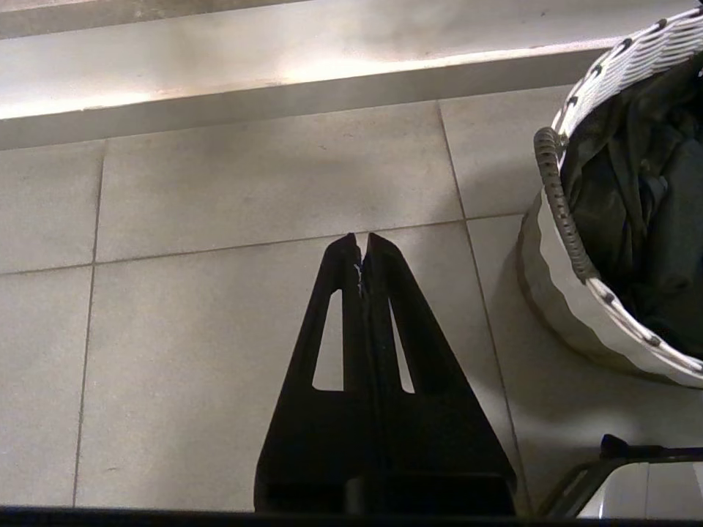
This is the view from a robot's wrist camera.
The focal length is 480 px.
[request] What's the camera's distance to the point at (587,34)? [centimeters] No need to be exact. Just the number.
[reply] 76
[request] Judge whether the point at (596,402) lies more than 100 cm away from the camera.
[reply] No.
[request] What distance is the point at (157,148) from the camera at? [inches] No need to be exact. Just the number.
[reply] 31
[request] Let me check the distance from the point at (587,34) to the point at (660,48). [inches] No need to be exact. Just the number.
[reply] 13
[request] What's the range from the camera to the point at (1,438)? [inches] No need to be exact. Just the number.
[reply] 25
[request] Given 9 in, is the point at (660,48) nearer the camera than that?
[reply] No.
